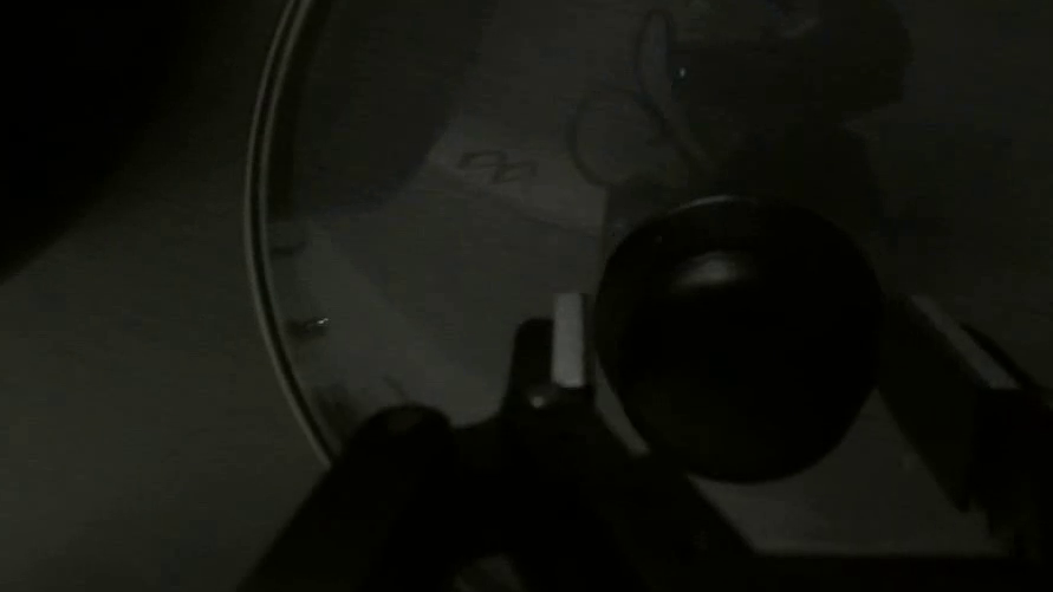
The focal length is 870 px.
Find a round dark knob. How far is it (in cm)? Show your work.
Pixel: (736, 339)
Opposite edges: (722, 481), (748, 199)
Size in the image = √((748 - 722)² + (481 - 199)²) = 283 px
True size ≈ 5.3 cm
Depth = focal length × true size / size in the image = 870 × 5.3 / 283 = 16.3 cm
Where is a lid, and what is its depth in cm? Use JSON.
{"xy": [1013, 197], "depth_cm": 19.5}
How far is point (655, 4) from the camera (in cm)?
19.3
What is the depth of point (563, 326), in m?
0.15
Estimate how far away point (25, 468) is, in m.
0.29
